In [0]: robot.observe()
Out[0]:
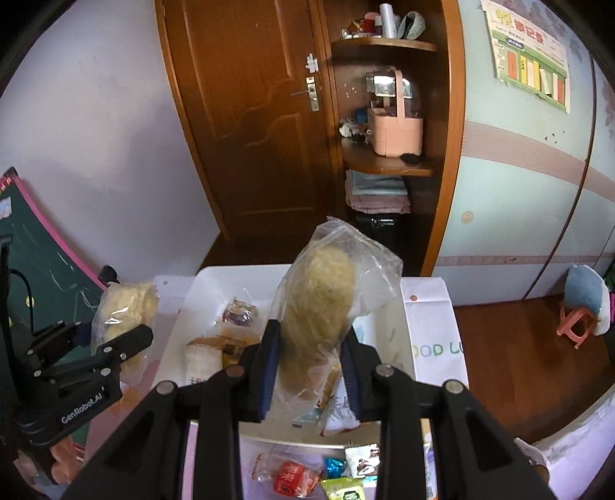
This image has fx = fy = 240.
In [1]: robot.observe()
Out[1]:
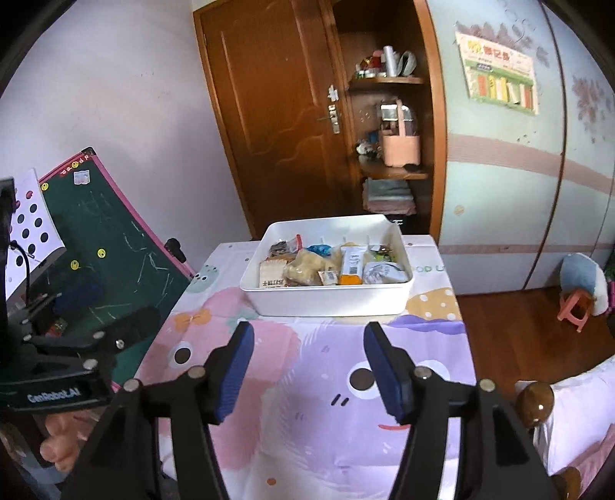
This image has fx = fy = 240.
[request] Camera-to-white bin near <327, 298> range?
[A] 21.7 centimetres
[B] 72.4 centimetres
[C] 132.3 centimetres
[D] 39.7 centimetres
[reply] D
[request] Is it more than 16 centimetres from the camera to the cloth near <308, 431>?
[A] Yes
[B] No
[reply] A
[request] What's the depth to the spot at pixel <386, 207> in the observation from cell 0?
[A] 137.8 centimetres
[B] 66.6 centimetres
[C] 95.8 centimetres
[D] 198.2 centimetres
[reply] C
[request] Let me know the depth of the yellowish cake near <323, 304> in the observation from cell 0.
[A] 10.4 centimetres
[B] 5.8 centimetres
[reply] A
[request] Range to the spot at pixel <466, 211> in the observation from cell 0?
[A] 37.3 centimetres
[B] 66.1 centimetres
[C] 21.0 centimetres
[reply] B
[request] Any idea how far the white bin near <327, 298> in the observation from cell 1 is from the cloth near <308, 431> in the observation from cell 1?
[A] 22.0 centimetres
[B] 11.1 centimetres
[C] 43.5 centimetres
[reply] A
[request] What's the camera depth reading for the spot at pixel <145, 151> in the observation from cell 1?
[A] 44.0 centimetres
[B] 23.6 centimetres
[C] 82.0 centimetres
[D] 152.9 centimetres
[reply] C
